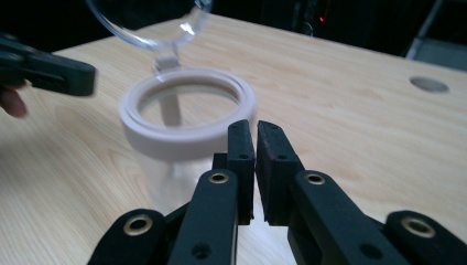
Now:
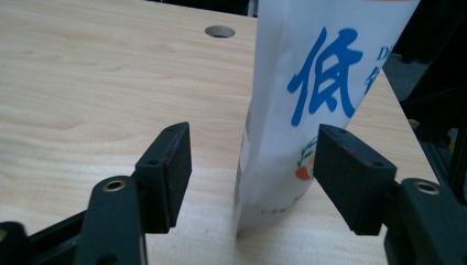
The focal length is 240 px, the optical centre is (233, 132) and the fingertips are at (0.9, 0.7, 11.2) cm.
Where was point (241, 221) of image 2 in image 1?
out of view
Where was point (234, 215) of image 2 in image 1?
out of view
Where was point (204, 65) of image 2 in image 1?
[420, 120]
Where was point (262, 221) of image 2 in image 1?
out of view
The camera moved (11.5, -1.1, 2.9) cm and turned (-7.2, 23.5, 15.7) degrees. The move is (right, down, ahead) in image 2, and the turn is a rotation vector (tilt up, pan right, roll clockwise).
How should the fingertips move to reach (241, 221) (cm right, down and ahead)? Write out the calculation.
Same point in image 1: out of view, so can't triangulate
Estimated depth ≈ 15.3 cm
Right of the camera = (x - centre x) × depth / focal length = (241 - 233) × 15.3 / 240 = 0.5 cm
Down from the camera = (y - centre y) × depth / focal length = (221 - 132) × 15.3 / 240 = 5.7 cm
From the fingertips = (right, down, depth) - fingertips = (0.5, 5.7, 15.3) - (0.9, 0.7, 11.2) = (-0.4, 5.0, 4.1) cm
Would closing now pinch that exact spot? no
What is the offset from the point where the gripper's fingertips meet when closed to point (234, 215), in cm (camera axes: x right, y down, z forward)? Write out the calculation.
Same point in image 1: out of view, so can't triangulate
Estimated depth ≈ 17.0 cm
Right of the camera = (x - centre x) × depth / focal length = (234 - 233) × 17.0 / 240 = 0.1 cm
Down from the camera = (y - centre y) × depth / focal length = (215 - 132) × 17.0 / 240 = 5.9 cm
From the fingertips = (right, down, depth) - fingertips = (0.1, 5.9, 17.0) - (0.9, 0.7, 11.2) = (-0.8, 5.2, 5.8) cm
Would closing now pinch that exact spot? no
